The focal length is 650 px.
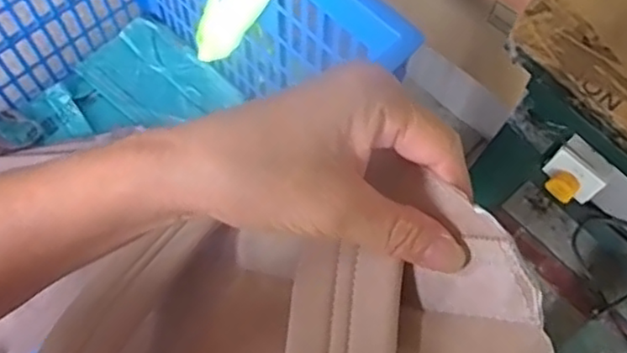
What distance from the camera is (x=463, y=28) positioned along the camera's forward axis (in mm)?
939

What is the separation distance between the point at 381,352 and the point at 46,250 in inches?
5.49

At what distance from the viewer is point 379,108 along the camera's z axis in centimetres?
22.4

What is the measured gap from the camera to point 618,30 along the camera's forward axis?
40.3 centimetres

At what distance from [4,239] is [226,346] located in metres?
0.109

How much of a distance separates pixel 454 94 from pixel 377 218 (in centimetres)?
102.3

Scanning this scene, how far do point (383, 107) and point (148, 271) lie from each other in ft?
0.545

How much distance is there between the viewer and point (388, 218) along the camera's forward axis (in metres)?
0.229

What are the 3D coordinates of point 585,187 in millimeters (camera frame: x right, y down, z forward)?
(420, 18, 988)

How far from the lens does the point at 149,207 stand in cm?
23.9

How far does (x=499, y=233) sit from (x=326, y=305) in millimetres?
75

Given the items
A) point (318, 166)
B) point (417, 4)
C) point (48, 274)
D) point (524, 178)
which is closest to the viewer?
point (318, 166)

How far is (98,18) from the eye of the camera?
1220mm

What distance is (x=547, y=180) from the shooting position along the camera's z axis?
105.0 centimetres

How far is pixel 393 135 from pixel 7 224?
0.489 feet

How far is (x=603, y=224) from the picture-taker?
1.064 meters

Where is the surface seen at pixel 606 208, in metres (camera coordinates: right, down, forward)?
(0.489, 0.053, 1.066)

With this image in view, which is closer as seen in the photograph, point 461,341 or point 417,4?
point 461,341

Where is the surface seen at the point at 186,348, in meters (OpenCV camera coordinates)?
(-0.064, 0.087, 0.331)

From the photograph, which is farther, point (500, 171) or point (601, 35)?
point (500, 171)

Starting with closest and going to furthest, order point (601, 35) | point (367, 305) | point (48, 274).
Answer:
point (367, 305) → point (48, 274) → point (601, 35)

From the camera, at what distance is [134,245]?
0.339 metres
